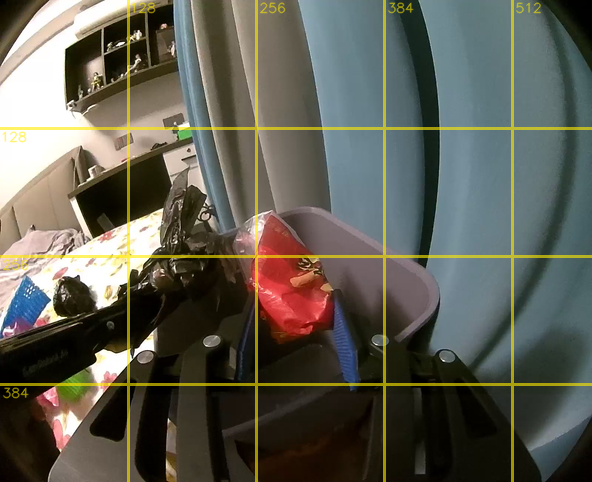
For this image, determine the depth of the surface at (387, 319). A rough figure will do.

It's 0.23 metres away.

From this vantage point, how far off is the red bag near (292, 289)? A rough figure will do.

0.11 metres from the camera.

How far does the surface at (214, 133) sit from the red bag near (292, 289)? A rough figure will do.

Straight line: 0.37 metres.

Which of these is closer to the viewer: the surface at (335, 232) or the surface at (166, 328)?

The surface at (166, 328) is nearer.

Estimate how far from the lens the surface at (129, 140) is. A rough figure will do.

The surface at (129, 140) sits about 1.35 metres away.

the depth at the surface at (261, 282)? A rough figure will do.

I'd estimate 0.12 metres.

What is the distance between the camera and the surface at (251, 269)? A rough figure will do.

Estimated at 0.14 metres.

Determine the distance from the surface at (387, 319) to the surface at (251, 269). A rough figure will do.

roughly 0.17 metres

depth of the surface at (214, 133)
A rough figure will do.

That's 0.37 metres.

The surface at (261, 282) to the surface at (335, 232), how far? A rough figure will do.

My estimate is 0.18 metres.

